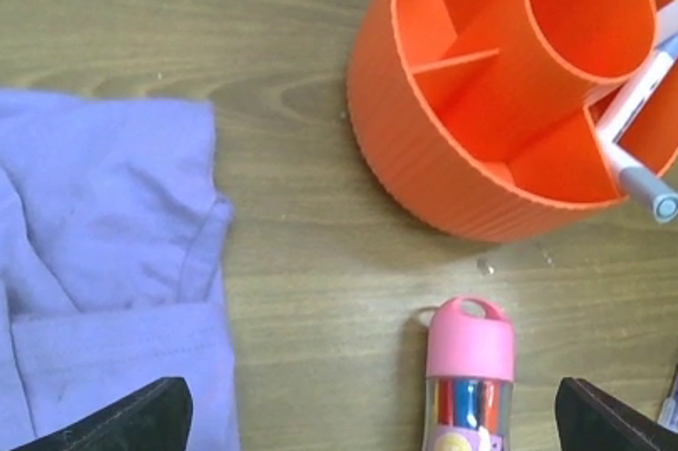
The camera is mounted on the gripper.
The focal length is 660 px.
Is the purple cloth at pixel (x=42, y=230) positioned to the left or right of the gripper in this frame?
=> Horizontally, the purple cloth at pixel (x=42, y=230) is offset from the gripper to the left.
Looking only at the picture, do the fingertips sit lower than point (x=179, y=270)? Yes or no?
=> Yes.
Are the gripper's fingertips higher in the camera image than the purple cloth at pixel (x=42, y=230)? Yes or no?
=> No.
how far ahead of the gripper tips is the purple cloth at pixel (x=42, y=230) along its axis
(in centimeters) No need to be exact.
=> Looking down the gripper's axis, the fingertips are behind the purple cloth at pixel (x=42, y=230) by 11 cm.
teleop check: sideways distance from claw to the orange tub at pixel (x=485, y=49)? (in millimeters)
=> The TCP must translate sideways to align with the orange tub at pixel (x=485, y=49), by 43 mm right.
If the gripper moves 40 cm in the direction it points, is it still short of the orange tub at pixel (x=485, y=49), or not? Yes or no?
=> No.
